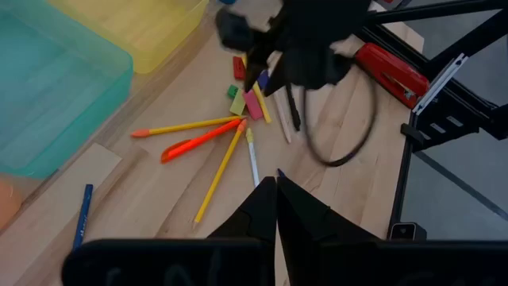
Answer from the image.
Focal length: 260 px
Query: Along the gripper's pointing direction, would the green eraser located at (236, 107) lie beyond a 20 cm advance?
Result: yes
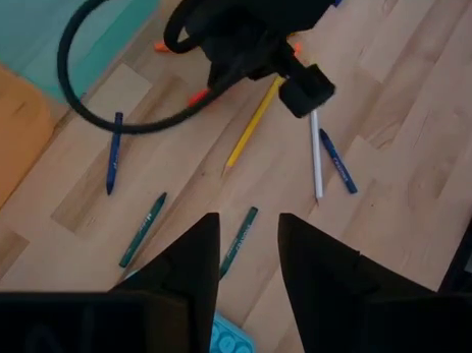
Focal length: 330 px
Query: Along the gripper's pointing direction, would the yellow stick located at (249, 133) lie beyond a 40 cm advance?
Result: no
